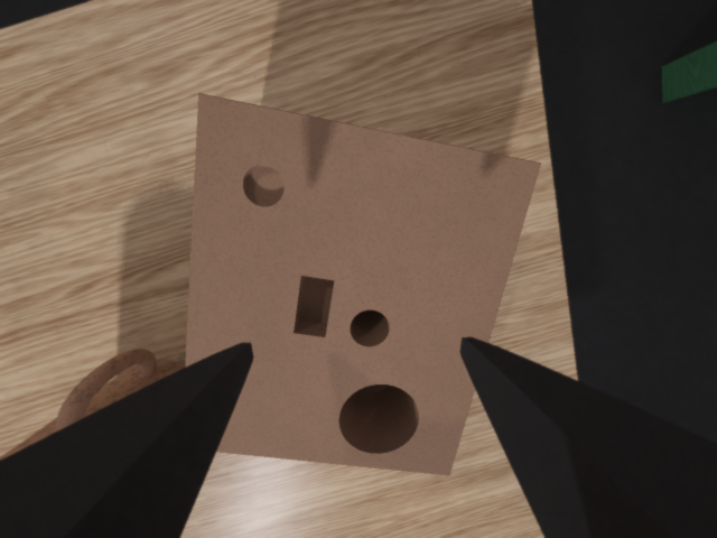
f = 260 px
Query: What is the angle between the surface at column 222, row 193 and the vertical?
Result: About 90 deg.
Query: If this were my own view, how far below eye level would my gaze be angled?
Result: About 78 deg.
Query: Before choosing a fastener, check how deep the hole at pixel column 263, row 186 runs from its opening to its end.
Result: About 0.5 cm.
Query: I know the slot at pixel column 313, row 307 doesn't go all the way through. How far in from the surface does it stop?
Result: About 1.7 cm.
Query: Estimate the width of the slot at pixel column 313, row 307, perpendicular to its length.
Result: About 1.6 cm.
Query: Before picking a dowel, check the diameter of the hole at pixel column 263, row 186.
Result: About 1.9 cm.
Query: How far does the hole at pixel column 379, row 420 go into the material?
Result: About 5.3 cm.
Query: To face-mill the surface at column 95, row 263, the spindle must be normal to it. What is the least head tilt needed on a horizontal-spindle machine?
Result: About 90 deg.
